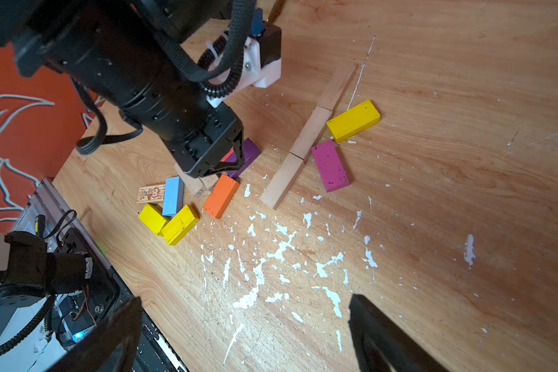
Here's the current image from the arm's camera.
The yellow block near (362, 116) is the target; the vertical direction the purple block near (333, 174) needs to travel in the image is up.
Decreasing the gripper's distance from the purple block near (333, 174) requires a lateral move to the right.
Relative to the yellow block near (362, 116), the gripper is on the left.
